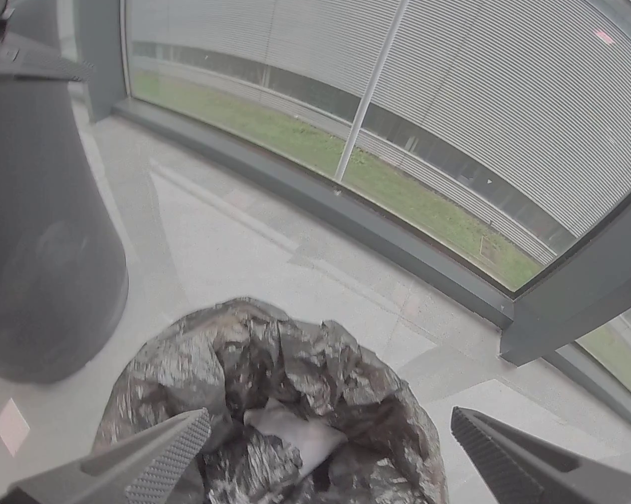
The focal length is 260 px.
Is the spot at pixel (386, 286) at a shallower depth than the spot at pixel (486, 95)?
nope
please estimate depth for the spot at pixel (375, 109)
48.7 centimeters
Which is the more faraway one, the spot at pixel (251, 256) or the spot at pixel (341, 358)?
the spot at pixel (251, 256)
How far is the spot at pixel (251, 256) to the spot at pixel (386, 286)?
28.6 centimeters
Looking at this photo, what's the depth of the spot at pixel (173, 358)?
14.5 centimeters
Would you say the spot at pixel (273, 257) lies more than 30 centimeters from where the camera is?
yep
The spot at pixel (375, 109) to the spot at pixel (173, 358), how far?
53.6 centimeters
